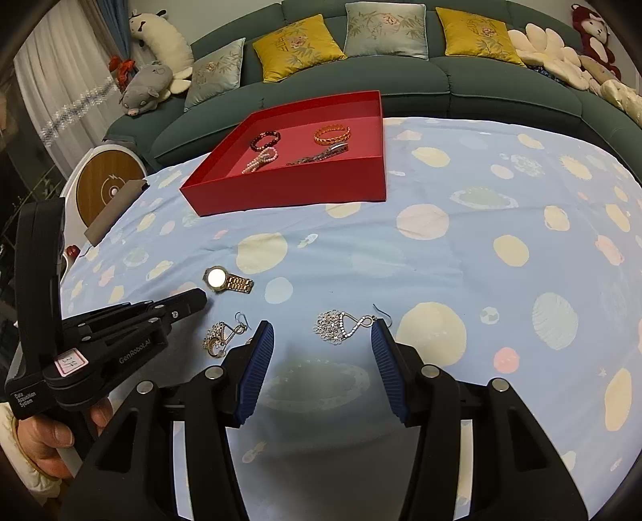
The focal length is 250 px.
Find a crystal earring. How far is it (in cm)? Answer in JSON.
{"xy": [331, 328], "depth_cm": 16.5}
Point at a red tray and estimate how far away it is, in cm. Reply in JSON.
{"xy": [351, 176], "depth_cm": 21.3}
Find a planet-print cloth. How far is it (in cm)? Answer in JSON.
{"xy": [500, 254], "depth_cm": 16.2}
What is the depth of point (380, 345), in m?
0.105
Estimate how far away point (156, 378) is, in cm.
16.7
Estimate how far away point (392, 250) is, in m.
0.192
